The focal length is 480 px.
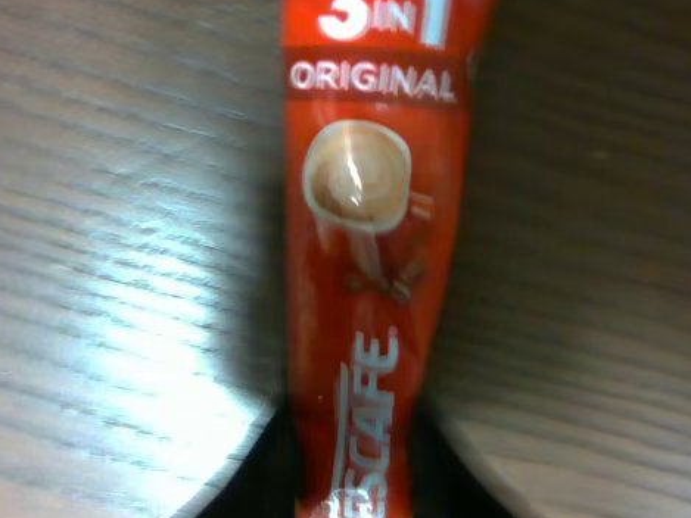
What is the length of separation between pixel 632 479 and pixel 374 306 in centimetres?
7.7

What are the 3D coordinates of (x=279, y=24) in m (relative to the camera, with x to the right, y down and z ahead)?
(-0.011, -0.038, 0.076)

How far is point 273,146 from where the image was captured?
82 millimetres

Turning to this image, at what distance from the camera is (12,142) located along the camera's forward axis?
8.1 cm

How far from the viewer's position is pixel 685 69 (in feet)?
0.261

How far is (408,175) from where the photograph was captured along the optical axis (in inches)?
2.63

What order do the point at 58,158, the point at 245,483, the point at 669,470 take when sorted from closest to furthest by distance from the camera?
the point at 245,483, the point at 58,158, the point at 669,470

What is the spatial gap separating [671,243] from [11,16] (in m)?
0.120

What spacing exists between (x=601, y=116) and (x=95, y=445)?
0.116 metres

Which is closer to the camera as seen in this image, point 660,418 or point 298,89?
point 298,89

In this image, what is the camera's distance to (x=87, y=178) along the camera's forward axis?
0.083 meters

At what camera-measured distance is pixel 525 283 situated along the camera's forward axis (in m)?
0.090

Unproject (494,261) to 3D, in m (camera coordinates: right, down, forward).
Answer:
(0.027, 0.000, 0.088)

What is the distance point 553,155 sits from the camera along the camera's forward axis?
0.273 ft

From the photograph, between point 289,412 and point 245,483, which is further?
point 289,412

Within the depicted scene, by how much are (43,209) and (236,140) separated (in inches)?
1.47

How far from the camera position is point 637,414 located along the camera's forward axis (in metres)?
0.098

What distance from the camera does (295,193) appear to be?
0.229 ft

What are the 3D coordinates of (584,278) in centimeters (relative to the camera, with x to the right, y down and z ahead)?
(4.5, 0.4, 9.0)

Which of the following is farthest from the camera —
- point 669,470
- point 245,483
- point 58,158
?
point 669,470

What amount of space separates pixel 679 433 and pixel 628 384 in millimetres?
17

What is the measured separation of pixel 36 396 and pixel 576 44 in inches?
4.70

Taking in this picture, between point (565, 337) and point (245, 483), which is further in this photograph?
point (565, 337)
